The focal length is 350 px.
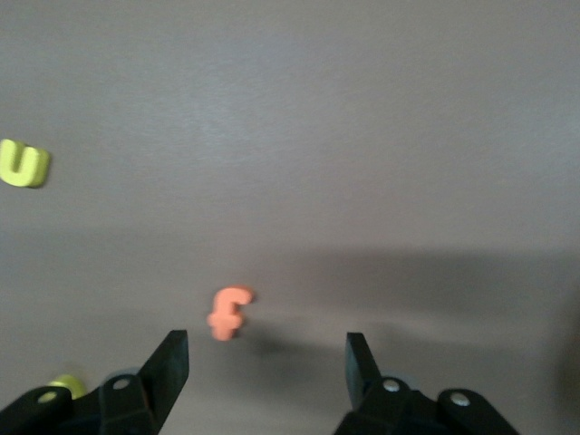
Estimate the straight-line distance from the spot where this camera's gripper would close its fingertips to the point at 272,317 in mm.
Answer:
33

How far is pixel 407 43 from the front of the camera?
6.99 inches

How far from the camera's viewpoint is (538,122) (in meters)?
0.173

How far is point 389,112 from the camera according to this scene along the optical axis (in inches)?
7.12

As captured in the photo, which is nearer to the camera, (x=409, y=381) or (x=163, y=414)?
(x=163, y=414)

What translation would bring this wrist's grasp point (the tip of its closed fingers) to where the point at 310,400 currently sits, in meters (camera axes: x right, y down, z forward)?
(0.021, 0.043, 0.033)

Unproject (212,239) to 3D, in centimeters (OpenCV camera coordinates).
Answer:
(-4.5, 1.2, 19.7)

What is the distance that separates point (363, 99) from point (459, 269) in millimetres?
102

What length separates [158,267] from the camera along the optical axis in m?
0.202

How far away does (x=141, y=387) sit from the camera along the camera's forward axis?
11.1cm

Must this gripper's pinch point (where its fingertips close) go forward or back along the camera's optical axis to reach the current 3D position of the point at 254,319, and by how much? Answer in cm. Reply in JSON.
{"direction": "forward", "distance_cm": 3.4}

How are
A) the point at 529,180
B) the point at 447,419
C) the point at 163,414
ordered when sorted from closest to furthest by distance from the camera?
the point at 447,419 → the point at 163,414 → the point at 529,180

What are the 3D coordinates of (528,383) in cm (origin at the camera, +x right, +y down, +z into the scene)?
(12.4, 8.6, 18.2)

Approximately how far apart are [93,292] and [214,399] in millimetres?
96

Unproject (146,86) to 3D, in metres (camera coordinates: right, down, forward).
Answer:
(-0.082, -0.074, 0.195)

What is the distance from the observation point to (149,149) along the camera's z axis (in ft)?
0.648

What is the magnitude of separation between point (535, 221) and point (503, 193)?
21 millimetres

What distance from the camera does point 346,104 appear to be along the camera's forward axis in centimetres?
18.3

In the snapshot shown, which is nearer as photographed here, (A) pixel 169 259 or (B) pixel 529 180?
(B) pixel 529 180

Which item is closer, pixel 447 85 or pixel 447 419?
pixel 447 419

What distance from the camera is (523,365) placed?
18.2cm

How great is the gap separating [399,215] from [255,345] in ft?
0.354

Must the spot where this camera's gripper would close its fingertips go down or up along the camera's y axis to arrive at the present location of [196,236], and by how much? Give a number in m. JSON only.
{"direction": "up", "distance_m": 0.050}

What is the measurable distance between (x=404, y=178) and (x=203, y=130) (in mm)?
112

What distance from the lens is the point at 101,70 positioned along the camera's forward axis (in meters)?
0.198

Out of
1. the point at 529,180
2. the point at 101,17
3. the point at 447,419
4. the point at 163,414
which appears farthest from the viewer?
the point at 101,17

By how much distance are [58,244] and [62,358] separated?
0.071 metres
